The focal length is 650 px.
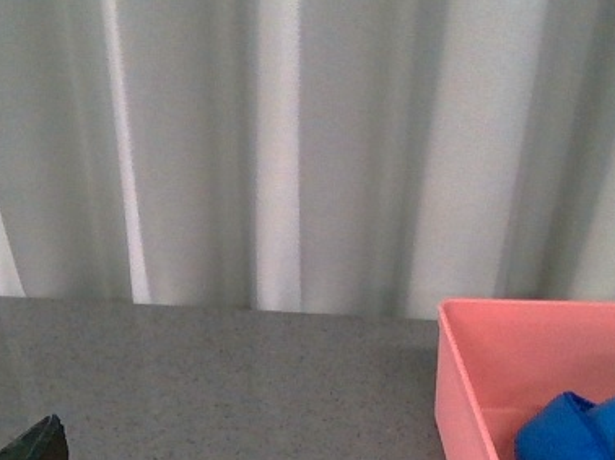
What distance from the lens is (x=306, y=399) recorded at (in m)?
0.55

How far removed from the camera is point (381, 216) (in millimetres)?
675

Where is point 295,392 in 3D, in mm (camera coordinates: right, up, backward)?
(-11, -143, -557)

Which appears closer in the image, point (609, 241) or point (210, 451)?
point (210, 451)

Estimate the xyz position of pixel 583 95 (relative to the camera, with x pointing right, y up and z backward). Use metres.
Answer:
(0.250, 0.121, -0.613)

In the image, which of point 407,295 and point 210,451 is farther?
point 407,295

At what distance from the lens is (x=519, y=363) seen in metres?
0.53

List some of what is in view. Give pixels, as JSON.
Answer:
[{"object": "bin", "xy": [495, 431]}]

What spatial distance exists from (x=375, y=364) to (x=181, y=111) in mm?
300

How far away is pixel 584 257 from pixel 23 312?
58.5cm

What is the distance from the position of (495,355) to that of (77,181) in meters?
0.45

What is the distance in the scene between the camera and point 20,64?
60.8 centimetres

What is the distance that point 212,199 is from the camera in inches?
26.44

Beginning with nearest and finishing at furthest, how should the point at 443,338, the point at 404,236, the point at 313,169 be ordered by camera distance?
the point at 443,338, the point at 313,169, the point at 404,236

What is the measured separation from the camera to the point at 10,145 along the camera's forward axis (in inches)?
24.84

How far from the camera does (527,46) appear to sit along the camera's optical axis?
1.833 ft

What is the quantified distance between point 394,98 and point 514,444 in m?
0.33

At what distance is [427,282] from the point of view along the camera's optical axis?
68.3 centimetres
